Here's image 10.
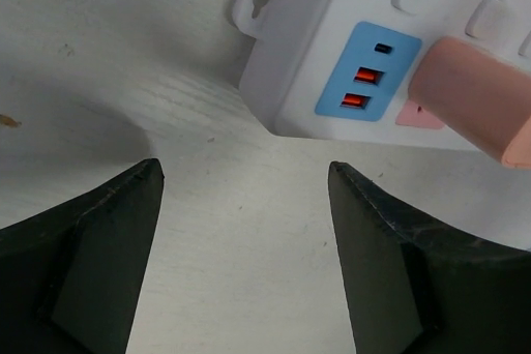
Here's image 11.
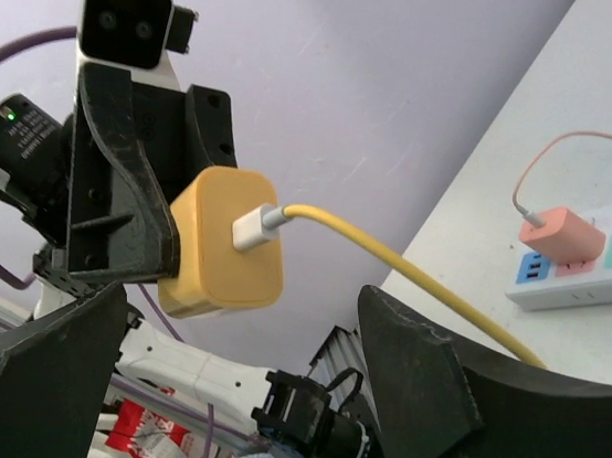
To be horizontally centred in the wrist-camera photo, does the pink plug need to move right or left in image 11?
left

